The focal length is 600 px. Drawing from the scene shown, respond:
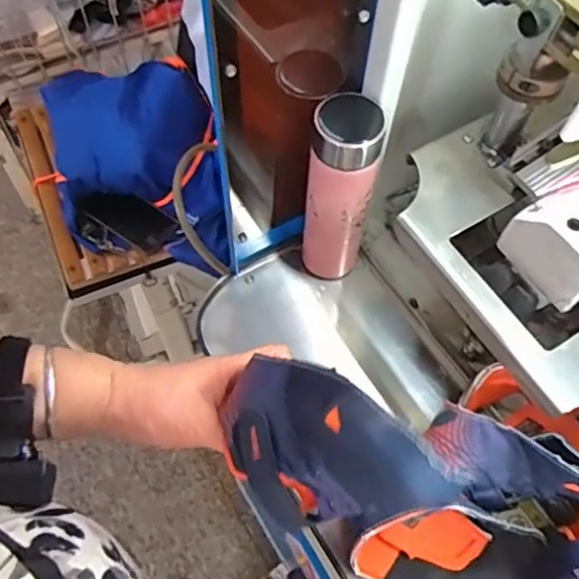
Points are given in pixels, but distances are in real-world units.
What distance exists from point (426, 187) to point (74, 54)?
0.917 meters

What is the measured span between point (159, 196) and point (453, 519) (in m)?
0.671

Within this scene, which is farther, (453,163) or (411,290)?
(411,290)

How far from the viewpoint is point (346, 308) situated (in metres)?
0.781

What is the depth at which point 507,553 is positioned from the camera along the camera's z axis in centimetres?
54.1

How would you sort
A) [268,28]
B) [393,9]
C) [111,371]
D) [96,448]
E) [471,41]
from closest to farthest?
[111,371] → [393,9] → [471,41] → [268,28] → [96,448]

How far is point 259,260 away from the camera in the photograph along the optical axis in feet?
2.297

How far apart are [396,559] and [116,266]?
63.8 cm

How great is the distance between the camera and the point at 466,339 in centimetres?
65.4

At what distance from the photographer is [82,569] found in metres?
0.359

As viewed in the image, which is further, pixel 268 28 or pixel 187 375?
pixel 268 28

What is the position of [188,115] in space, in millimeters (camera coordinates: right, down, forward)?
(-161, -276, 949)

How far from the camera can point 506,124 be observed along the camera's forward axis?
0.549 meters

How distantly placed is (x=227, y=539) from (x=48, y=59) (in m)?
1.049

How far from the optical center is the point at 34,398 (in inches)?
15.83

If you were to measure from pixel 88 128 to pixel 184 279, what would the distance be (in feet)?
1.266

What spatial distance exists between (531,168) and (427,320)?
0.701 feet

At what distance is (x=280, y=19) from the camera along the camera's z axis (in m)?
0.645

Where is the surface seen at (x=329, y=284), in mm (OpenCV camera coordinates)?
(47, -5, 702)

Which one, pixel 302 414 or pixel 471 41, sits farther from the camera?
pixel 471 41

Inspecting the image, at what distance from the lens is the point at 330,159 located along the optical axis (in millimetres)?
536

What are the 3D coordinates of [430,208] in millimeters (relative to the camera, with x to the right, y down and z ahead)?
(127, -73, 541)

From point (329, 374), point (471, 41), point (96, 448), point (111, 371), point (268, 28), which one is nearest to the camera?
point (329, 374)
